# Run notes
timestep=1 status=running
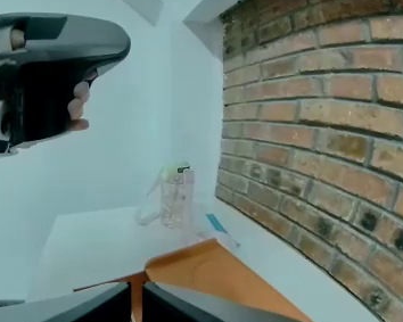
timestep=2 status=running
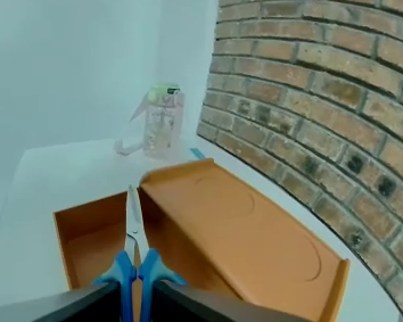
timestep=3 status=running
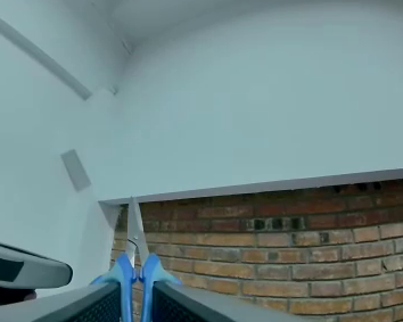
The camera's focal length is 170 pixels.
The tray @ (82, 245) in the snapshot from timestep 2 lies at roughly 15.9 centimetres from the camera.
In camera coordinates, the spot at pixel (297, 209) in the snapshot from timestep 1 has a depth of 43.2 centimetres.
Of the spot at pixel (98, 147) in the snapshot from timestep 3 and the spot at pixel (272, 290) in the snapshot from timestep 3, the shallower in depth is the spot at pixel (272, 290) in the snapshot from timestep 3.
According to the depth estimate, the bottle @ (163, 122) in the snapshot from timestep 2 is 41.0 centimetres from the camera.
